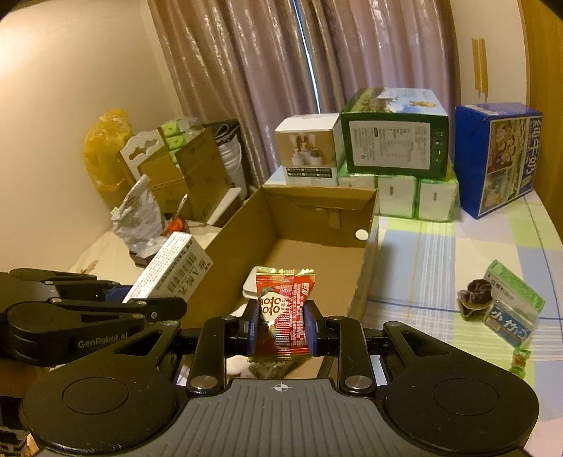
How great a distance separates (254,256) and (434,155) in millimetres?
387

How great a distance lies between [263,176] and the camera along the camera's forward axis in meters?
1.823

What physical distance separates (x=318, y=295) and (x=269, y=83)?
4.768ft

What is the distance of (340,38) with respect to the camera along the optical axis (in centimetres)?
106.2

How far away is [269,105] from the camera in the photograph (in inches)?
59.30

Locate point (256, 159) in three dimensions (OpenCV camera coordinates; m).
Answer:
(-0.169, -0.570, 1.735)

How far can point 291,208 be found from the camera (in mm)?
486

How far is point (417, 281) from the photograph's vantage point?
396mm

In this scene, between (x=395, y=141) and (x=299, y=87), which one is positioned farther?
(x=299, y=87)

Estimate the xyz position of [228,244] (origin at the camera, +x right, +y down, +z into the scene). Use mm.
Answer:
(-82, 3, 411)

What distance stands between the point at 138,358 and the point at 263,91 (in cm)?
169.4

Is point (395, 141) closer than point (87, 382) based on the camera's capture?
No

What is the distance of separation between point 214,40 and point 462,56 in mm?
1425

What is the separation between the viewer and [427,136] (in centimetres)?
38.9

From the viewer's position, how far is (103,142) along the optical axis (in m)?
1.150

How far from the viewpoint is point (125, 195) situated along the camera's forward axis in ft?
4.496

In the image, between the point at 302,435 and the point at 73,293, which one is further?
the point at 73,293

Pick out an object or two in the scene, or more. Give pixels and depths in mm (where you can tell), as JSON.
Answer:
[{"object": "green candy", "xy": [521, 360]}, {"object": "red snack packet", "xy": [283, 311], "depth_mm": 141}, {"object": "checked tablecloth", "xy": [433, 260], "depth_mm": 417}, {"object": "dark wrapped sweet", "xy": [473, 295], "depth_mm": 299}, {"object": "green-and-blue small box", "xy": [512, 304]}]
